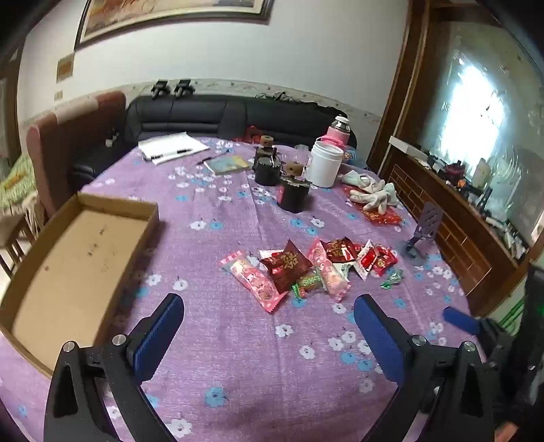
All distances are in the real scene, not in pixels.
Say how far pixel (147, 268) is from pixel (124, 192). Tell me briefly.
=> Best guess: 0.222 m.
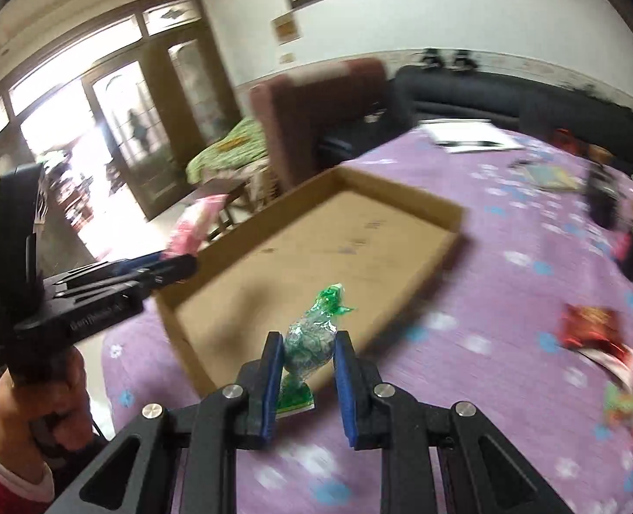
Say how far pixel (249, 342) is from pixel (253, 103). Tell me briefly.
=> Best guess: 1.328 m.
